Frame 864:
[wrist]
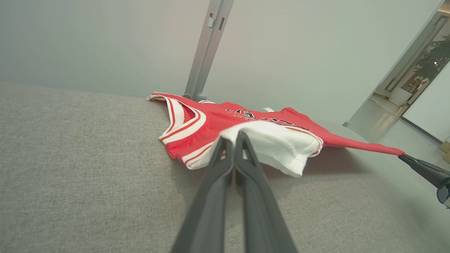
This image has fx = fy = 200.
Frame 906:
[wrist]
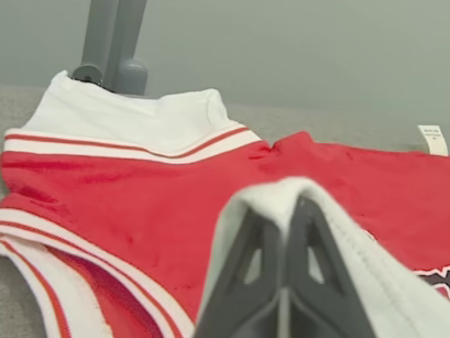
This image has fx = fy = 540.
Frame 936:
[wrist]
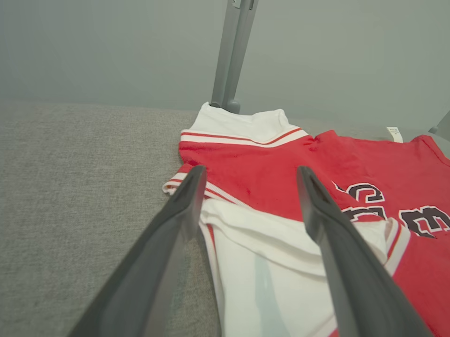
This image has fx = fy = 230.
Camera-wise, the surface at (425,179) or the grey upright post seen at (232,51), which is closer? The surface at (425,179) is closer to the camera.
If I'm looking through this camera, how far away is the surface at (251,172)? Roughly 213 mm.
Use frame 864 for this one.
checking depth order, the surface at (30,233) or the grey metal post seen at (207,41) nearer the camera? The surface at (30,233) is the nearer one.
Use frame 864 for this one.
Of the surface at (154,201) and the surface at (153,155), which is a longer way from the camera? Probably the surface at (153,155).
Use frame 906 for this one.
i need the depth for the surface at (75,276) 227 mm.
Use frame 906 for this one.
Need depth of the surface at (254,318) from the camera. Depth: 75 mm.
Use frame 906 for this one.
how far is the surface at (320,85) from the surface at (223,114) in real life It's about 510 mm.
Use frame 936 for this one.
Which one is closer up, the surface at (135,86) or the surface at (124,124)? The surface at (124,124) is in front.
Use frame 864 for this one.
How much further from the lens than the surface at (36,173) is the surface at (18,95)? The surface at (18,95) sits 77 mm further back.
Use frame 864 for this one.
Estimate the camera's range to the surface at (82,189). It's 170 mm away.
